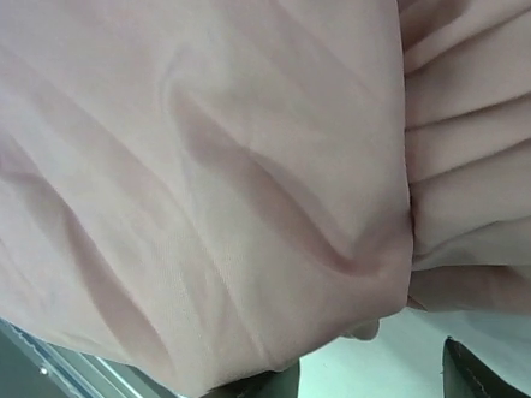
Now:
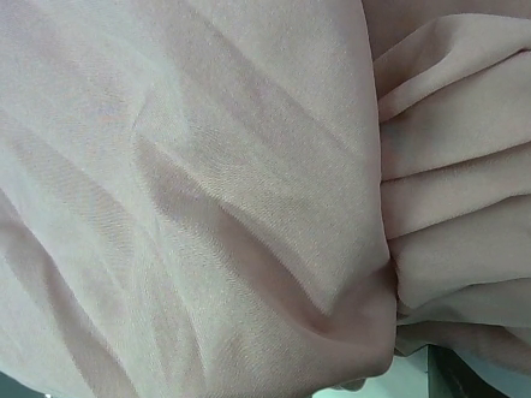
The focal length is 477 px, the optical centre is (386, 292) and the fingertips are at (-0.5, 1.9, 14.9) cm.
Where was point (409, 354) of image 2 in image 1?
[418, 304]
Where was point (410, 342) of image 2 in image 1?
[423, 288]
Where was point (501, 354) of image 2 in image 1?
[509, 294]
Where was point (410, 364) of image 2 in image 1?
[418, 316]
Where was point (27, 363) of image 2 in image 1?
[48, 309]
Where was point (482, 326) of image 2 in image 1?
[493, 267]
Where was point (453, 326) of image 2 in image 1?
[465, 270]
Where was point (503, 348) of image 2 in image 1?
[511, 288]
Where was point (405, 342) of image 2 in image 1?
[419, 287]
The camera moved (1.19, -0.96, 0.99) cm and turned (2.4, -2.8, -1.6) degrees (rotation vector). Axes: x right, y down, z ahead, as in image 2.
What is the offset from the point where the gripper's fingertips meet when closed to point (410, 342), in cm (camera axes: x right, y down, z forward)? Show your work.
In image 1: (423, 288)
Lens distortion: small
With the camera's turn undone = (423, 288) rotated by (-2.4, 2.8, 1.6) degrees = (446, 309)
Shift in x = 446 - 410 = 36 px
Pixels from centre = 446 - 386 = 60 px
Depth = (focal length * move right - pixels from centre * move ahead) / shift = (477 * 1.19 - 60 * 0.99) / 36 = (567.63 - 59.4) / 36 = 508.23 / 36 = 14.1 cm
Right of the camera = (x - centre x) * depth / focal length = (410 - 386) * 14.1 / 477 = 0.7 cm
Down from the camera = (y - centre y) * depth / focal length = (342 - 292) * 14.1 / 477 = 1.5 cm
Offset = (right, down, depth) - fingertips = (0.7, 1.5, 14.1) - (-0.5, 1.9, 14.9) = (1.2, -0.4, -0.8) cm
If I closed now, would that point be between the fingertips? yes
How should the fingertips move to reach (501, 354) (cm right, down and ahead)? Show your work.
In image 1: (509, 294)
Lens distortion: small
With the camera's turn undone = (509, 294) rotated by (-2.4, 2.8, 1.6) degrees = (534, 318)
Shift in y = 318 - 354 = -36 px
Pixels from centre = 318 - 292 = 26 px
Depth = (focal length * move down - pixels from centre * move ahead) / shift = (477 * (-0.96) - 26 * 0.99) / (-36) = (-457.92 - 25.74) / (-36) = -483.66 / (-36) = 13.4 cm
Right of the camera = (x - centre x) * depth / focal length = (501 - 386) * 13.4 / 477 = 3.2 cm
Down from the camera = (y - centre y) * depth / focal length = (354 - 292) * 13.4 / 477 = 1.7 cm
Offset = (right, down, depth) - fingertips = (3.2, 1.7, 13.4) - (-0.5, 1.9, 14.9) = (3.7, -0.2, -1.5) cm
If I closed now, would that point be between the fingertips? maybe
